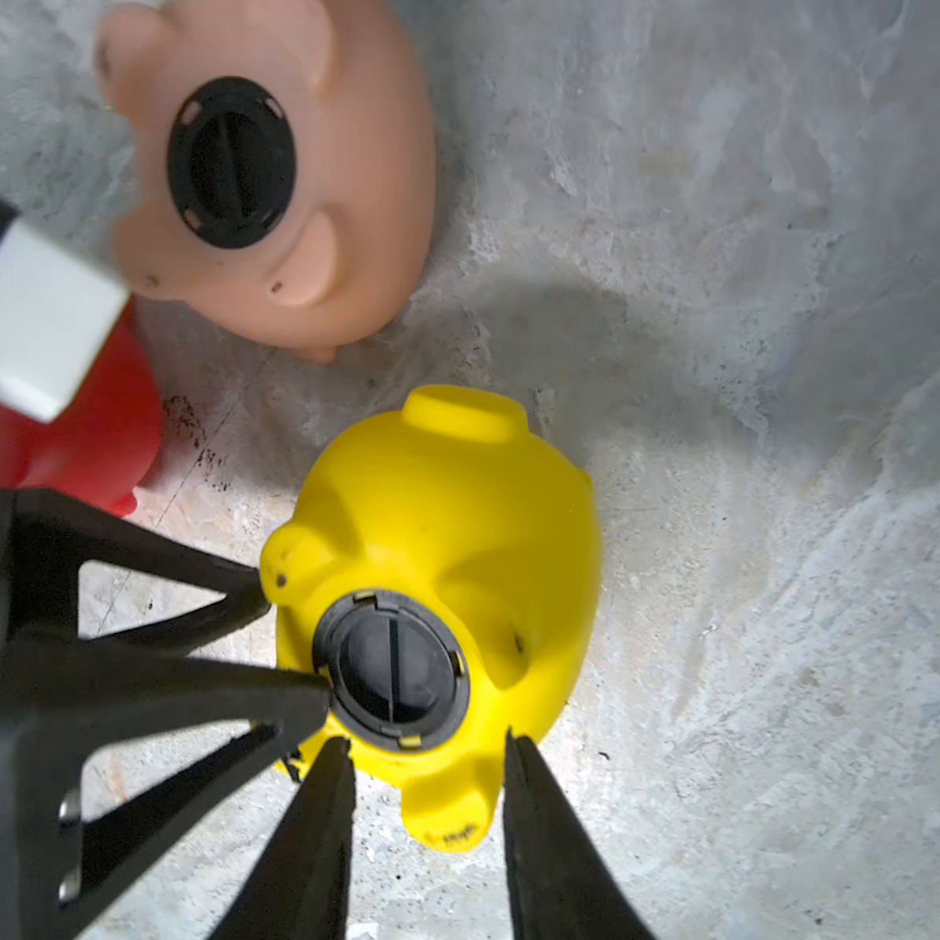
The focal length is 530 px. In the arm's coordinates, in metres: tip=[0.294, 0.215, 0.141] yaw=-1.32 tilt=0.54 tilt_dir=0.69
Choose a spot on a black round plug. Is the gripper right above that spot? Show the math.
Black round plug: at (391, 667)
Where the gripper would land: (460, 674)
Gap right in the picture ≈ -0.020 m
Gap up in the picture ≈ -0.001 m
Picture right, in the arm's axes = (cos(yaw), sin(yaw)) = (cos(-1.32), sin(-1.32)) = (0.248, -0.969)
Picture up, in the arm's axes = (-sin(yaw), cos(yaw)) = (0.969, 0.248)
Move = gap right × picture right + gap up × picture up = -0.020 × (0.248, -0.969) + (-0.001) × (0.969, 0.248) = (-0.006, 0.019) m
Target = tip + move = (0.294, 0.215) + (-0.006, 0.019) = (0.288, 0.234) m
Distance to move = √((-0.006)² + 0.019²) = 0.01992 m
Lined up (within 0.02 m)? 0.01992 < 0.02, so yes
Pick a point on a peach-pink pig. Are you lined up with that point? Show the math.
Peach-pink pig: at (349, 204)
Where the gripper would land: (460, 674)
Gap right in the picture ≈ -0.034 m
Gap up in the picture ≈ 0.122 m
Picture right, in the arm's axes = (cos(yaw), sin(yaw)) = (cos(-1.32), sin(-1.32)) = (0.248, -0.969)
Picture up, in the arm's axes = (-sin(yaw), cos(yaw)) = (0.969, 0.248)
Move = gap right × picture right + gap up × picture up = -0.034 × (0.248, -0.969) + 0.122 × (0.969, 0.248) = (0.110, 0.063) m
Target = tip + move = (0.294, 0.215) + (0.110, 0.063) = (0.404, 0.278) m
Distance to move = √(0.110² + 0.063²) = 0.127 m
Lined up (within 0.02 m)? 0.127 ≥ 0.02, so no
